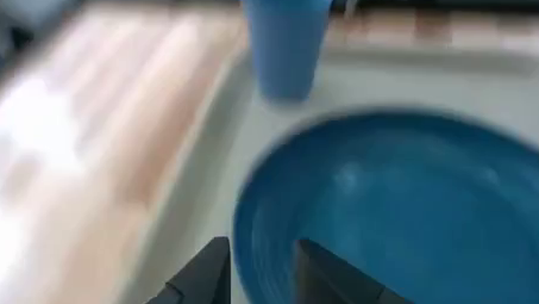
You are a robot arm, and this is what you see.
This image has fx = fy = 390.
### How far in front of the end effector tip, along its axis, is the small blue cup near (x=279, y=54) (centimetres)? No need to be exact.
27 centimetres forward.

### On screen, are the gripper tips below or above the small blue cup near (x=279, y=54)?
In the photo, the gripper tips are below the small blue cup near (x=279, y=54).

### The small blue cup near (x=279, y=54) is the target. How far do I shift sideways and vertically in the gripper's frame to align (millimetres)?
Shift 28 millimetres right and 52 millimetres up.

